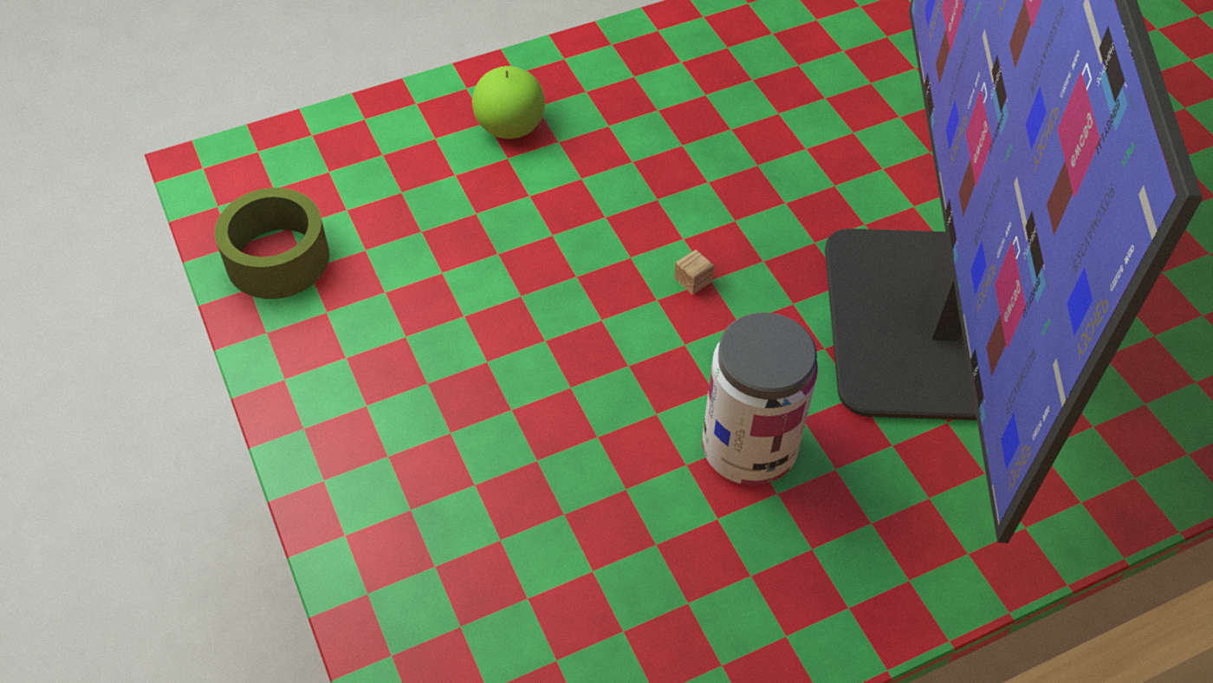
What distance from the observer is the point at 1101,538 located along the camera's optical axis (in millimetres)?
1085

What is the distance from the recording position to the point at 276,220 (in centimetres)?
126.8

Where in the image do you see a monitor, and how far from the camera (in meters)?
(1023, 231), 0.900 meters

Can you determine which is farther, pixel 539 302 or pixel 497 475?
pixel 539 302

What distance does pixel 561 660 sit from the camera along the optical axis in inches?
39.96

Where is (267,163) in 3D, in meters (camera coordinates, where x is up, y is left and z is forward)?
(0.185, 0.353, 1.333)

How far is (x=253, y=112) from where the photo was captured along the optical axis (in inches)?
88.05

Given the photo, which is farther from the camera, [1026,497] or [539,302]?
[539,302]

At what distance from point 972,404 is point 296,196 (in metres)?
0.665

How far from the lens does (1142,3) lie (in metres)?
1.504

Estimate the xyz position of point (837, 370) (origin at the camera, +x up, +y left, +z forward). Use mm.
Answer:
(-27, -212, 1175)

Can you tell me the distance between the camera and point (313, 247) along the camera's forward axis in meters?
1.209

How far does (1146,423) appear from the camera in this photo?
3.788ft

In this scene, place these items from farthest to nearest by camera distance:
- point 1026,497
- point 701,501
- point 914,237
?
point 914,237 > point 701,501 > point 1026,497

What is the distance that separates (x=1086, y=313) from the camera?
0.774m

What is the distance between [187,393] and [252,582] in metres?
0.335

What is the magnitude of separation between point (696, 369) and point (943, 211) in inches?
10.30

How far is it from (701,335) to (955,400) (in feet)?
0.781
